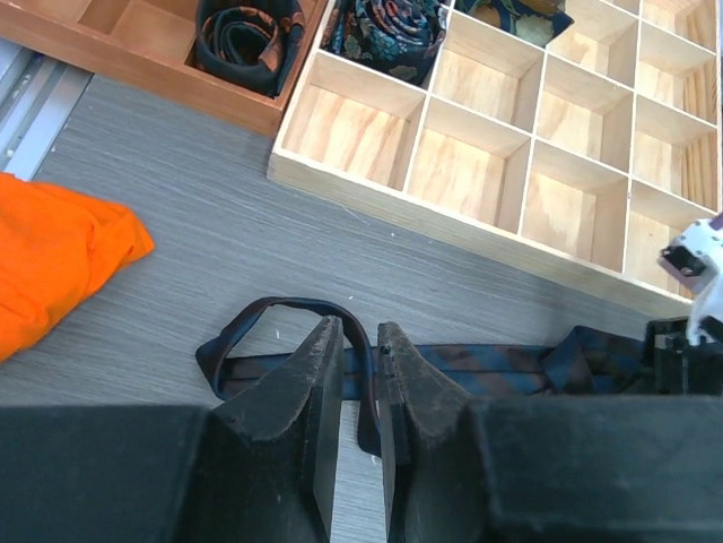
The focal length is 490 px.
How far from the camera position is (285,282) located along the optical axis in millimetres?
409

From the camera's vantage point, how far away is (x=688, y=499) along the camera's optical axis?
0.098ft

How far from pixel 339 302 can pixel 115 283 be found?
0.18 m

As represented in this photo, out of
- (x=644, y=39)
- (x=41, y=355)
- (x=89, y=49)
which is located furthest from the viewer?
(x=644, y=39)

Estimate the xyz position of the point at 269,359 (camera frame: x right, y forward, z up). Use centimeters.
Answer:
(-7.3, 38.6, -6.9)

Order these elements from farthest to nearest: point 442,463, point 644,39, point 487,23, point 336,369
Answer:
point 644,39, point 487,23, point 336,369, point 442,463

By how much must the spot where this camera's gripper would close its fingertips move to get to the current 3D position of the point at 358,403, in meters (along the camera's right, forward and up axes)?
(-0.001, 0.246, -0.088)

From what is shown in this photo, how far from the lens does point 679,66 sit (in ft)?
1.93

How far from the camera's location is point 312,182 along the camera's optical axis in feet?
1.36

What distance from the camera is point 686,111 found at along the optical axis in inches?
22.86

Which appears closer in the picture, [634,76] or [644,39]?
[634,76]

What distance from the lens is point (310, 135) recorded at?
451 mm

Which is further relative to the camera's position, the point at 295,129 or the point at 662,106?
the point at 662,106

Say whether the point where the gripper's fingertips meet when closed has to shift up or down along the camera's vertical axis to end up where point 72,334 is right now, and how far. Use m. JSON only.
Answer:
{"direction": "down", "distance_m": 0.027}

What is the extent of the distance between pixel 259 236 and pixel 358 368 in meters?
0.14

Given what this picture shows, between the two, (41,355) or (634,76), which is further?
(634,76)

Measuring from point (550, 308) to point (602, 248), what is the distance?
82mm

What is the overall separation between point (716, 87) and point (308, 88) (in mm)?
465

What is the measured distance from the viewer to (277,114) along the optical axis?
40.9 cm

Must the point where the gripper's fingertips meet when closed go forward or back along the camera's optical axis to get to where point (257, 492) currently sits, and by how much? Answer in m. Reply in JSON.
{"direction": "back", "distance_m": 0.098}

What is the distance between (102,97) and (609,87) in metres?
0.50

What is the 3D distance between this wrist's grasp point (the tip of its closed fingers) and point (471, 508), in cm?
11.2

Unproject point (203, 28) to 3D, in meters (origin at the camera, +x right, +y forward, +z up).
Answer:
(-0.126, 0.390, 0.194)

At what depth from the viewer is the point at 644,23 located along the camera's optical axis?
1.811 feet

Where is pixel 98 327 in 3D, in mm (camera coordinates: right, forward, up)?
(-196, 364, -42)

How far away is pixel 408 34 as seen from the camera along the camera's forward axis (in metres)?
0.44

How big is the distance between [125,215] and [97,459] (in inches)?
14.97
